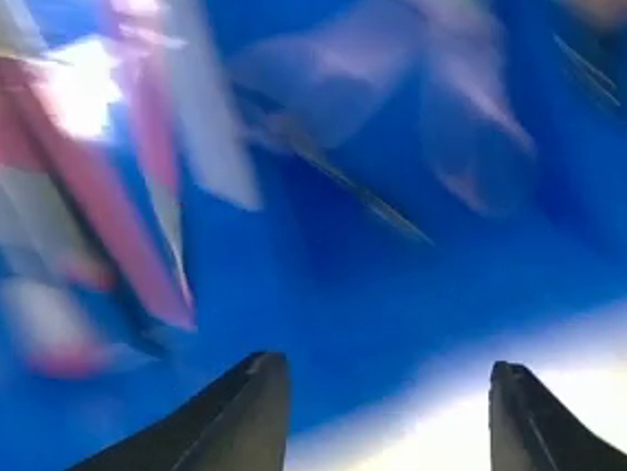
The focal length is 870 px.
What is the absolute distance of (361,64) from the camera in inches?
10.41

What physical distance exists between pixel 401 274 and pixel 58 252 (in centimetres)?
10.5

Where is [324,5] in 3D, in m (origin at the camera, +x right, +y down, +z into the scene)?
(0.004, -0.067, 0.258)

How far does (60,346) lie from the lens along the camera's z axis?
0.273 m

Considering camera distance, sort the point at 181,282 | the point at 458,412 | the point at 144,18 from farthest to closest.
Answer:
the point at 458,412 → the point at 181,282 → the point at 144,18

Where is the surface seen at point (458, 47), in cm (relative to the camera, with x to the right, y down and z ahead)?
(4.5, -5.8, 26.7)

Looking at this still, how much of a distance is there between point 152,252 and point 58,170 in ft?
0.116

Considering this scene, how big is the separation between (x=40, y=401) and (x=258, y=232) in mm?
85

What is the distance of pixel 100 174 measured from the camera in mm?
261

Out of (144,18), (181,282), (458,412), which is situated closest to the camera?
(144,18)

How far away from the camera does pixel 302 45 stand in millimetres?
261

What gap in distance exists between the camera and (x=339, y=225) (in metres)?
0.275

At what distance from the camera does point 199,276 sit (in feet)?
0.896

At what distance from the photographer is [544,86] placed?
273mm

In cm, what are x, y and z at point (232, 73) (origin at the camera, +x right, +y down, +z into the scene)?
(-2.3, -4.7, 25.9)

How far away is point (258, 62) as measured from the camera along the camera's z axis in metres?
0.260

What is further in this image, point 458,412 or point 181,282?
point 458,412

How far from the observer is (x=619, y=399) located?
305 mm

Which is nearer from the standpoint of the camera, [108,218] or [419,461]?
[108,218]

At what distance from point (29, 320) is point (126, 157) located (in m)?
0.058

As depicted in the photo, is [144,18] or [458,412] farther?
[458,412]

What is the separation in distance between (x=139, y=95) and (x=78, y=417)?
0.102 metres

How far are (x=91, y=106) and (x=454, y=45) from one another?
0.109m
